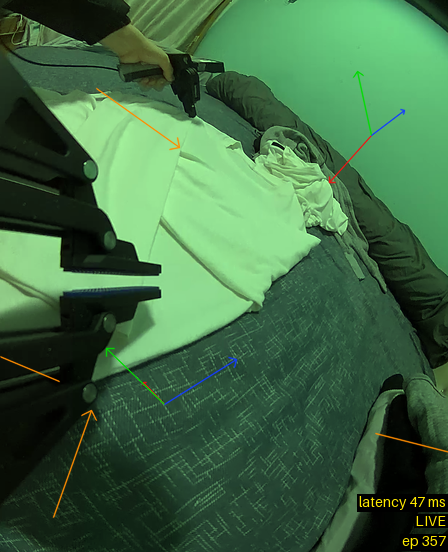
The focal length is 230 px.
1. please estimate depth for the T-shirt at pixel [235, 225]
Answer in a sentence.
Judging by eye, the T-shirt at pixel [235, 225] is 9.9 inches from the camera.
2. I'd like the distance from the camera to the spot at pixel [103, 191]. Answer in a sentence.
Looking through the camera, the spot at pixel [103, 191] is about 6.6 inches away.
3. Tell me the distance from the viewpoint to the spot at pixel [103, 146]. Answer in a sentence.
In camera coordinates, the spot at pixel [103, 146] has a depth of 8.1 inches.
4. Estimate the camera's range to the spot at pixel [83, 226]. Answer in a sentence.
The spot at pixel [83, 226] is at a depth of 2.5 inches.
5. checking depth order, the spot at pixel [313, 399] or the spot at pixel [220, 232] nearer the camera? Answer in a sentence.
Of the spot at pixel [313, 399] and the spot at pixel [220, 232], the lower depth value goes to the spot at pixel [313, 399].
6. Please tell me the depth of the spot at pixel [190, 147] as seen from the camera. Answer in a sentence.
In this image, the depth of the spot at pixel [190, 147] is roughly 12.8 inches.
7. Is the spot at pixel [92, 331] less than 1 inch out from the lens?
no
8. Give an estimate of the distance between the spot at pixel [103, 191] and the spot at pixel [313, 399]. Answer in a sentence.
The segment joining the spot at pixel [103, 191] and the spot at pixel [313, 399] has a length of 10.2 inches.
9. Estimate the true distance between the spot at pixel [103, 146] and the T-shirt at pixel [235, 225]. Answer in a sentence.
The direct distance between the spot at pixel [103, 146] and the T-shirt at pixel [235, 225] works out to 7.2 inches.
